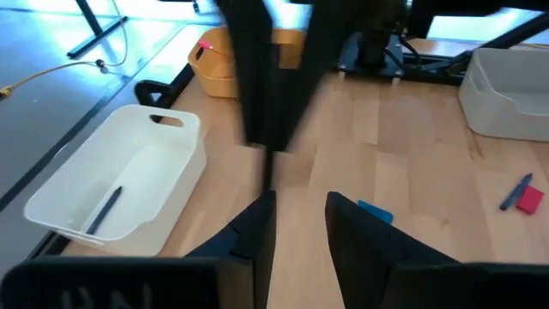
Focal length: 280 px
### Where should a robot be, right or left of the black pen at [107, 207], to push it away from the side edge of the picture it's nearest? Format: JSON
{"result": "left"}

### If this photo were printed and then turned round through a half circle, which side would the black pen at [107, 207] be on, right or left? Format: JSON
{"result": "right"}

